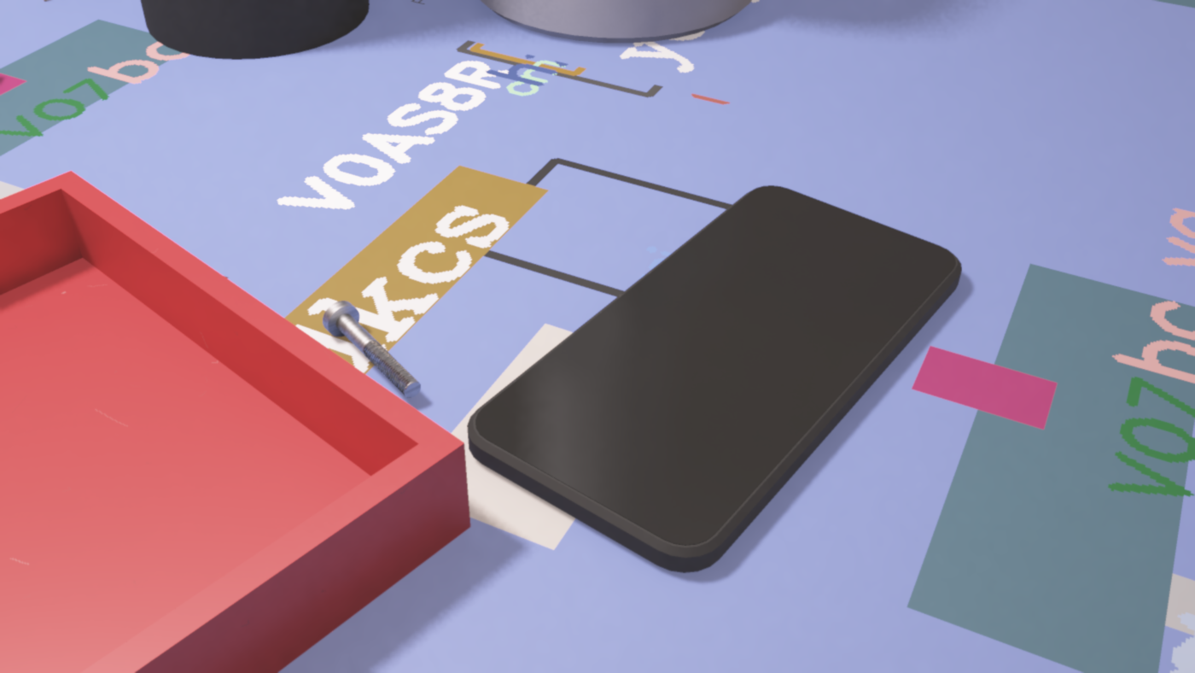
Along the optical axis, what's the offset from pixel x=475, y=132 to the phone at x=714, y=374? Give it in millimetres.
-110 millimeters.
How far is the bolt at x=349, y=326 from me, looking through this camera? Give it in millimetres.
312 millimeters.
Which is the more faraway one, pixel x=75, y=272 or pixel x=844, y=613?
Pixel x=75, y=272.
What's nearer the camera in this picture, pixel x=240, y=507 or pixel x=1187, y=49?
Pixel x=240, y=507.
